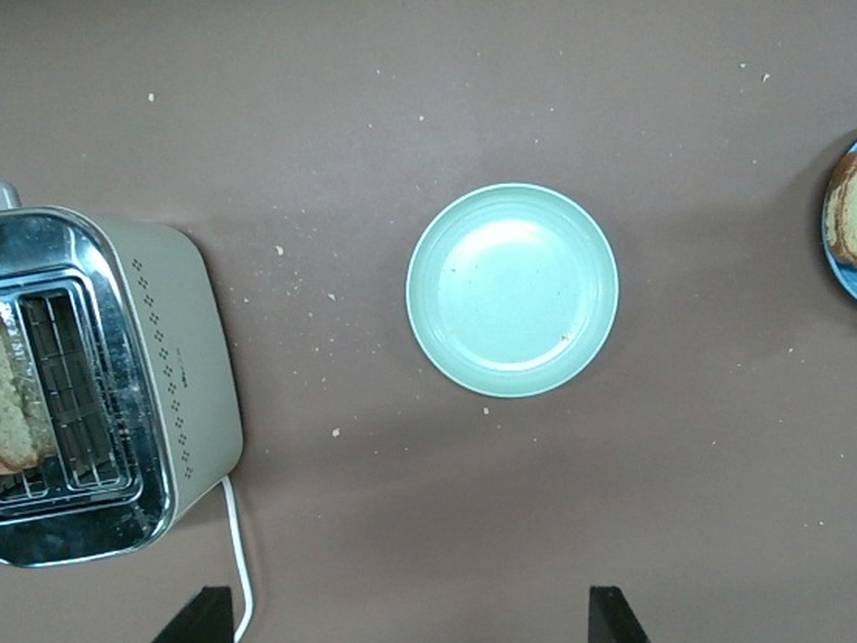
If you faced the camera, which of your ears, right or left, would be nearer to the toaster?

Right

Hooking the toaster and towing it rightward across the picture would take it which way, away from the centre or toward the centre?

Toward the centre

